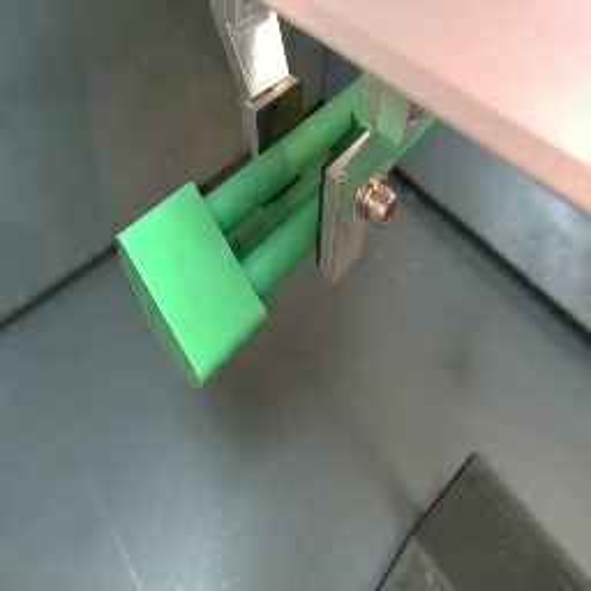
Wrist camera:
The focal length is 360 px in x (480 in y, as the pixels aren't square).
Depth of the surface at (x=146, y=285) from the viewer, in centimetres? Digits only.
10.4
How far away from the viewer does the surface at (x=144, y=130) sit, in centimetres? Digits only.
23.1
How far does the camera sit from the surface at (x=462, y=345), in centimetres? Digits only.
21.9
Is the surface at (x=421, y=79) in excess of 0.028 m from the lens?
yes
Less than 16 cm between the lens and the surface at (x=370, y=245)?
no
